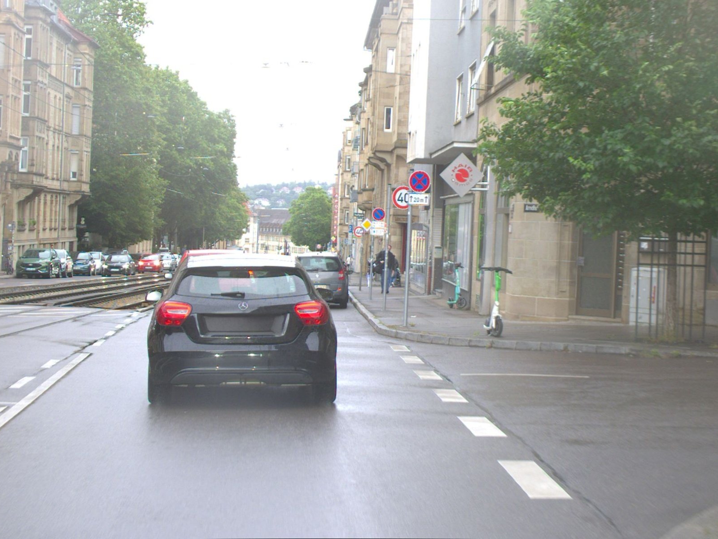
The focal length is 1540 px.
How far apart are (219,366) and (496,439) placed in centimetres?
293

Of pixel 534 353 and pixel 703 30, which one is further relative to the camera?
pixel 703 30

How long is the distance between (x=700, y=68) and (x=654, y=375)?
232 inches

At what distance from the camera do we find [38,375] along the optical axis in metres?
17.3

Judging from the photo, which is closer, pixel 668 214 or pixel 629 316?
pixel 668 214

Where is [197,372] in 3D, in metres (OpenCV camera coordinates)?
(-1.43, 0.90, 13.55)

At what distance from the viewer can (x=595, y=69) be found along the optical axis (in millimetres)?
22378

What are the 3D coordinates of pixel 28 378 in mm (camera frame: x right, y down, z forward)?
(-3652, 1201, 16936)

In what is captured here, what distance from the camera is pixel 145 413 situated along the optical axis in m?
13.3

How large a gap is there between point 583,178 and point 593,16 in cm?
266

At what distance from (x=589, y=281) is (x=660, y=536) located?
24.0 metres

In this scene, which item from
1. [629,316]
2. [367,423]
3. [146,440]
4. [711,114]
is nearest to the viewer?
[146,440]

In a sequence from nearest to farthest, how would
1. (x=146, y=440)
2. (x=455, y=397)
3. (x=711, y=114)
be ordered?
(x=146, y=440) < (x=455, y=397) < (x=711, y=114)

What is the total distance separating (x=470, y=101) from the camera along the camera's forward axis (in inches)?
1852

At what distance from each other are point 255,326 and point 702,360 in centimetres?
923

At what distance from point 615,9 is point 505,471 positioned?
14028mm

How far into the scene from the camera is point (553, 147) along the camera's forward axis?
23569 millimetres

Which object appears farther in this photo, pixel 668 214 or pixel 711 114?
pixel 668 214

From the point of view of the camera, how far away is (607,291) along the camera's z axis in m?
31.3

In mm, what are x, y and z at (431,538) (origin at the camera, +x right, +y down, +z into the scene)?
(367, 1348, 7768)

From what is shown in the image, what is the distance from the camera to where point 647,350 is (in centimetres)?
2273

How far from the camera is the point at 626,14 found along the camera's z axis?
74.8 ft

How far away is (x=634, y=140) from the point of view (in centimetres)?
2209
